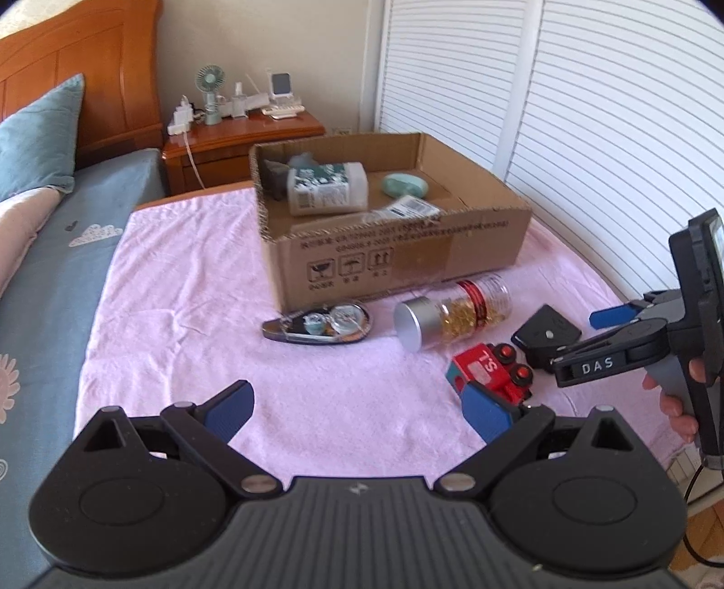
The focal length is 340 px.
Should I advise someone starting from the red toy train to search to the right in the image for the correction tape dispenser?
no
Relative to the red toy train, is steering to the right a move away from or toward it?
toward
Would the left-right distance between the white bottle at (326, 188) and the capsule bottle at (453, 313) start shrinking if the white bottle at (326, 188) rolled toward the right of the picture?
yes
Which way, right or left, should the view swing so the shot moves off the correction tape dispenser and onto the capsule bottle at (453, 313)?
right
